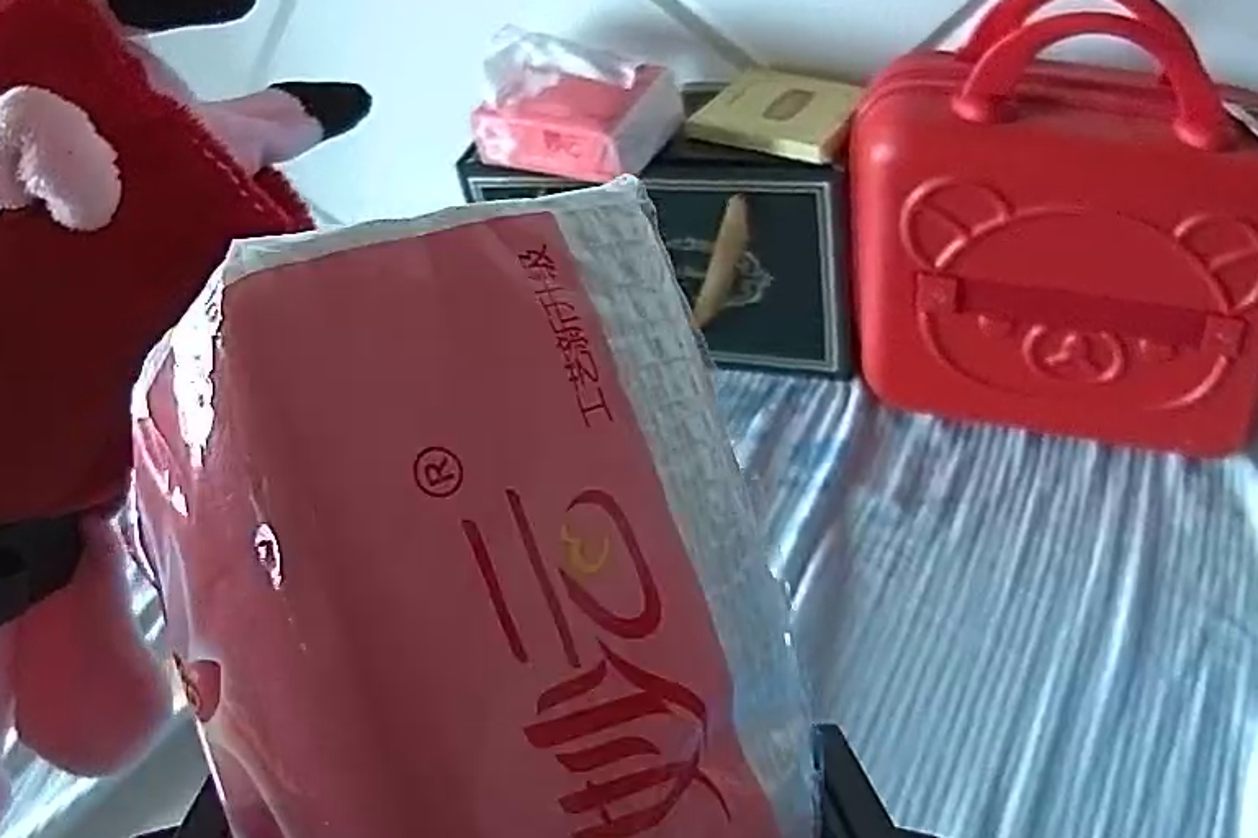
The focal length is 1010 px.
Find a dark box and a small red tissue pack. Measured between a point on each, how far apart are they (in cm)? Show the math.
Dark box: at (759, 279), depth ≈ 67.6 cm
Small red tissue pack: at (579, 115), depth ≈ 61.0 cm
Gap across the image ≈ 15.6 cm
Depth gap = 67.6 − 61.0 = 6.6 cm
Distance = √(gap across the image² + depth gap²) = √(15.6² + 6.6²) = 16.9 cm
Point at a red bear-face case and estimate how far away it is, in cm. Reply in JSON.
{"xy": [1070, 279], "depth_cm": 52.9}
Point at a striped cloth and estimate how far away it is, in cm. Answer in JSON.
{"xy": [1037, 671], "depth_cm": 52.5}
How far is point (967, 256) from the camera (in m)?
0.550
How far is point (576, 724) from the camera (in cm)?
8.7
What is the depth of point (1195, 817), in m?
0.436
